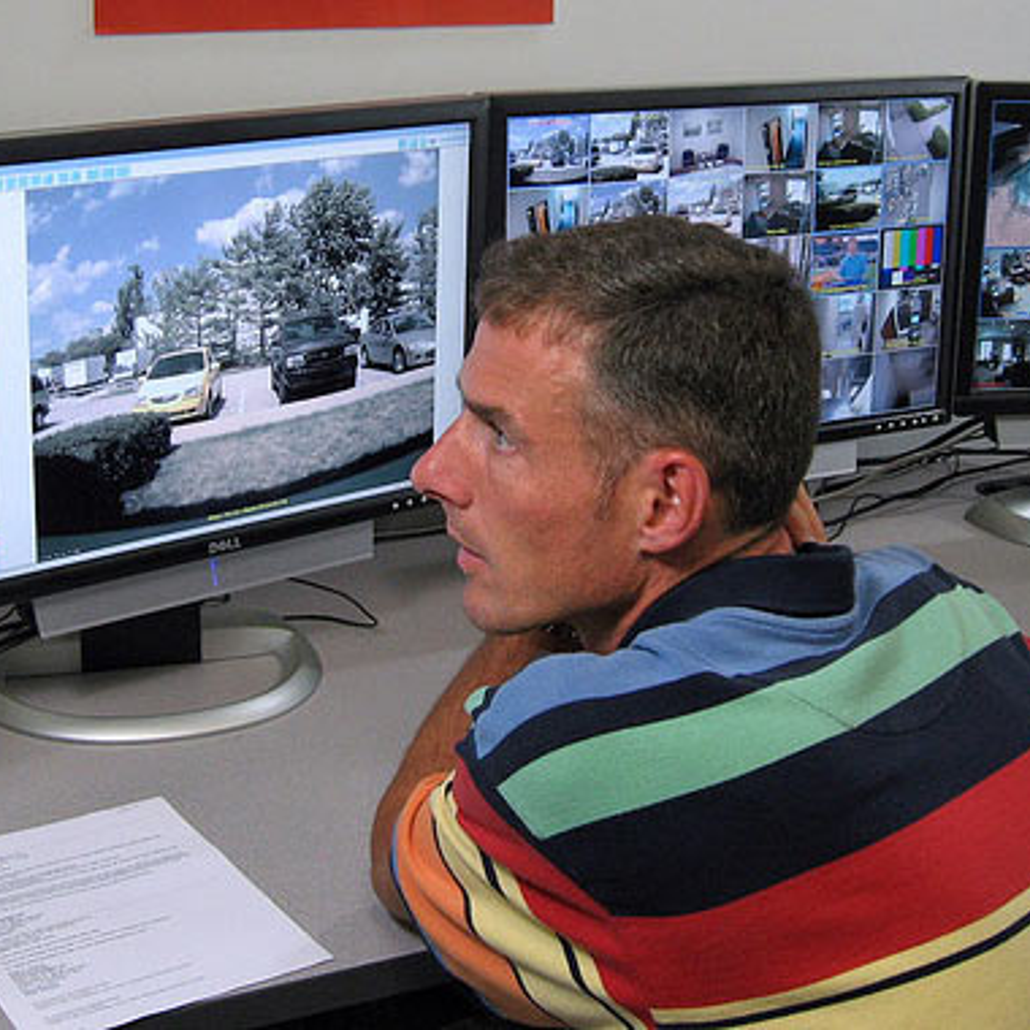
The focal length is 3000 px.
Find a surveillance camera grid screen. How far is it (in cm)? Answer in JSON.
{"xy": [781, 207], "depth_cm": 244.2}
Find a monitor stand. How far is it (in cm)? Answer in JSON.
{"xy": [166, 638], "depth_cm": 228.1}
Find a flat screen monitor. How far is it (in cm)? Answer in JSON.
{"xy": [172, 361], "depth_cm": 214.4}
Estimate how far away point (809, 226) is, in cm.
245.9
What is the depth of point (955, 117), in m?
2.490
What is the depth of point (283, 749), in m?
2.158
